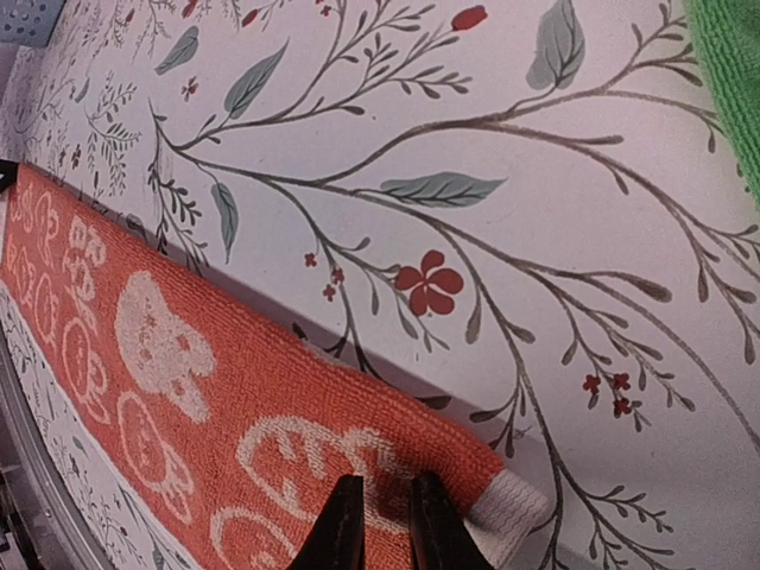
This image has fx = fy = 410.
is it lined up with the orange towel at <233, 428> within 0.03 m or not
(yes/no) No.
